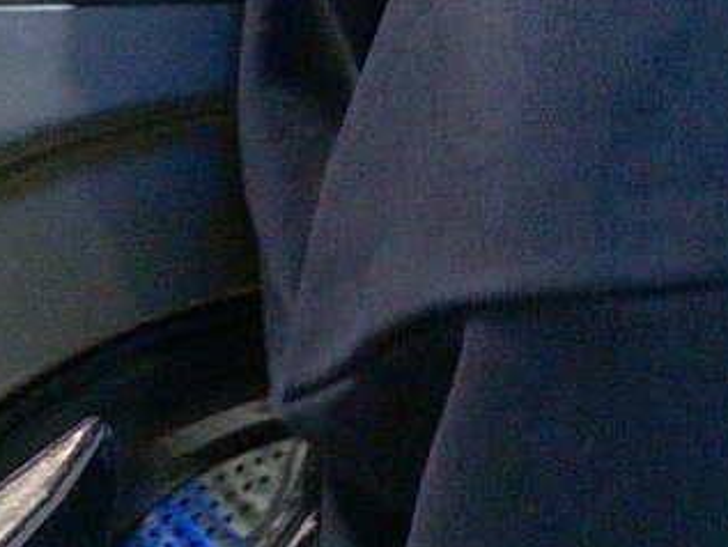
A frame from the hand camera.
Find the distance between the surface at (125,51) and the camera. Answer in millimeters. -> 260 millimeters.
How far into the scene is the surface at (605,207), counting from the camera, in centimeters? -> 12.7 centimeters.
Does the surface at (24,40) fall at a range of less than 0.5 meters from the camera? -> Yes.
